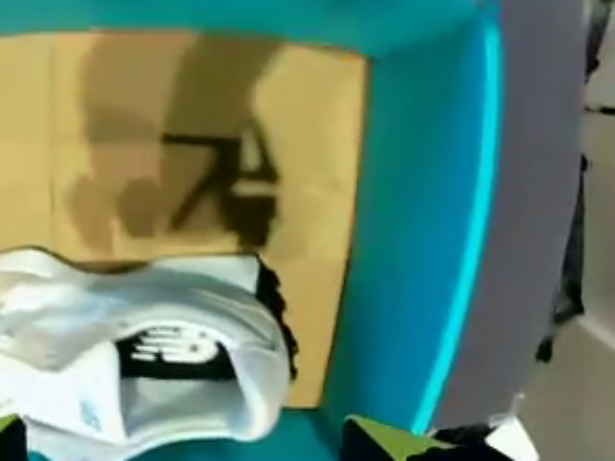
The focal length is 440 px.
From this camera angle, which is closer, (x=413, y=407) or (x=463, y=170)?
(x=463, y=170)

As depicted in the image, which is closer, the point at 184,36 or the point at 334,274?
the point at 184,36

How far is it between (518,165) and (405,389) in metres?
0.225

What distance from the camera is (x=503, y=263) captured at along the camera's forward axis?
37.1cm

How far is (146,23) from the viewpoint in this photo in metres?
0.239

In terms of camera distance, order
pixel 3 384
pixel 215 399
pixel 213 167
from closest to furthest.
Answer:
pixel 3 384 < pixel 215 399 < pixel 213 167

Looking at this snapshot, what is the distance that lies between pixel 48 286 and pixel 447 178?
230 mm

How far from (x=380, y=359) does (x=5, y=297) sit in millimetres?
235

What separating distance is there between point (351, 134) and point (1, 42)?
251mm

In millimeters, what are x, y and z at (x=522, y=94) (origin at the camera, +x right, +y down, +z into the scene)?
(190, -113, 334)

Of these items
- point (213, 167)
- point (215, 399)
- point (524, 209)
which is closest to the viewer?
point (215, 399)

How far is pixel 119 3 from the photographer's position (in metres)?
0.188

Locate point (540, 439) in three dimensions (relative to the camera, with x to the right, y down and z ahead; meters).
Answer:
(0.859, 0.669, 1.251)

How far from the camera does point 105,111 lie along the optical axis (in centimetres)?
25.8

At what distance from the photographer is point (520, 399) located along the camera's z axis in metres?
0.432

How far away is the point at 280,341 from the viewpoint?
9.55 inches

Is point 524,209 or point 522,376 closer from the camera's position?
point 524,209

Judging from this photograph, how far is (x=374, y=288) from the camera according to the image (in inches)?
11.09

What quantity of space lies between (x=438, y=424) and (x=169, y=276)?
312 millimetres

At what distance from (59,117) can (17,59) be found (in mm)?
53

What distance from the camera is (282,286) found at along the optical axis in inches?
12.54

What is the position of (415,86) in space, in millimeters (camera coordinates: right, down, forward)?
(65, -80, 237)

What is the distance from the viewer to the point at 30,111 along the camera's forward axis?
0.244 meters
